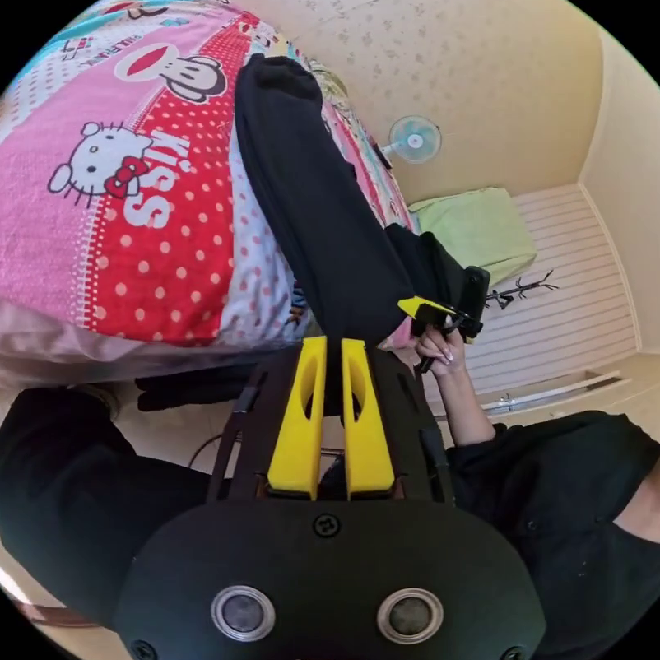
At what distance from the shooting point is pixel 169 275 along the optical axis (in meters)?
0.140

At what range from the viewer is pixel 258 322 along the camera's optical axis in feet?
0.733

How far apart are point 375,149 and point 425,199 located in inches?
43.53

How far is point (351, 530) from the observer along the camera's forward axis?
42mm

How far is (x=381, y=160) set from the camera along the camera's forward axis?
134.7 cm

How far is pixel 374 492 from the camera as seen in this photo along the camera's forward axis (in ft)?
0.188

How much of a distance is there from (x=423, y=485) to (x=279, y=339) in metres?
0.224

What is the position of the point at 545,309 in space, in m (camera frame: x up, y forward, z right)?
(0.268, 1.804, 2.251)

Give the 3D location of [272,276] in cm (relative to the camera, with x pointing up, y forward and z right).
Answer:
(5.4, 22.5, -5.7)

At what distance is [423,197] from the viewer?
2124 millimetres

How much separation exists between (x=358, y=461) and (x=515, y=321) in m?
2.744

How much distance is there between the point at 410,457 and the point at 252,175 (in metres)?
0.270

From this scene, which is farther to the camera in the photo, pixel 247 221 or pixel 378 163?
pixel 378 163

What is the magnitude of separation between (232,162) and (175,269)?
0.148 meters

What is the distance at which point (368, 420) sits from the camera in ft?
0.255

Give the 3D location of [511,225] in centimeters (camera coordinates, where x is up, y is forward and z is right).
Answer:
(108.3, 178.0, 179.9)

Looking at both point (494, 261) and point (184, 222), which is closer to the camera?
point (184, 222)

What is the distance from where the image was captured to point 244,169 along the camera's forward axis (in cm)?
21.1

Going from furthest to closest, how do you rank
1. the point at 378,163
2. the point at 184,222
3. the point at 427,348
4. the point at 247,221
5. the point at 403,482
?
1. the point at 378,163
2. the point at 427,348
3. the point at 247,221
4. the point at 184,222
5. the point at 403,482

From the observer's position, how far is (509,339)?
6.667ft

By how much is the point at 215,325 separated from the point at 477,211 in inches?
104.47

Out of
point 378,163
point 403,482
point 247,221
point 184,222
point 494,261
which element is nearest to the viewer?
point 403,482

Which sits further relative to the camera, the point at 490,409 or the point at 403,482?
the point at 490,409
